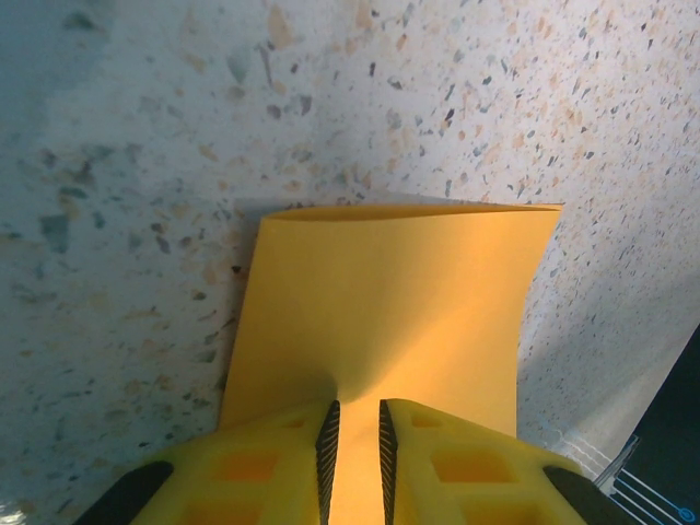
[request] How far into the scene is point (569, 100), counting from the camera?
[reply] 0.099 m
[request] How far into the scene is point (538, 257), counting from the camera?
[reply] 0.126 m
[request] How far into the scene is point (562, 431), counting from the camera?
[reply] 0.261 m
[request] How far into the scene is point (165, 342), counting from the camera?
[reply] 0.060 m
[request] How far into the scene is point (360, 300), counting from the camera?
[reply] 0.084 m
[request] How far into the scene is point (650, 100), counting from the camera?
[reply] 0.128 m
